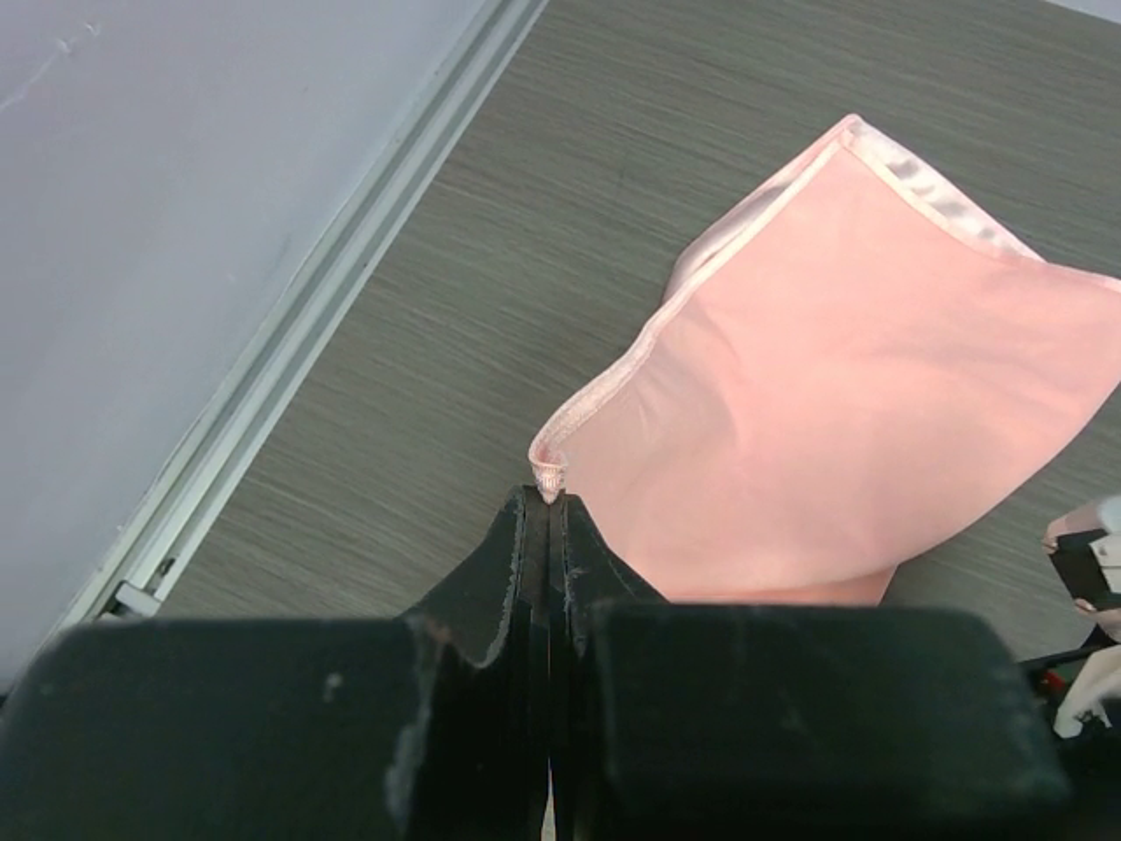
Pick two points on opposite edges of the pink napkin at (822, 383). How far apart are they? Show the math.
True span ≈ 22.5 cm
Edge pixels: (676, 265), (983, 512)
Apparent span = √((983 − 676)² + (512 − 265)²) = 394 px
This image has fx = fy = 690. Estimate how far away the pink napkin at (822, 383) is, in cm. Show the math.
Distance = focal length × true span / apparent span = 690 × 22.5 / 394 = 39.4 cm
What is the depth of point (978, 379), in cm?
39.6
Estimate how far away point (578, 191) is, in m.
0.45
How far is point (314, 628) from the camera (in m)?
0.03
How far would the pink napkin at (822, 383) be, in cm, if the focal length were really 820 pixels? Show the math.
Distance = focal length × true span / apparent span = 820 × 22.5 / 394 = 46.8 cm
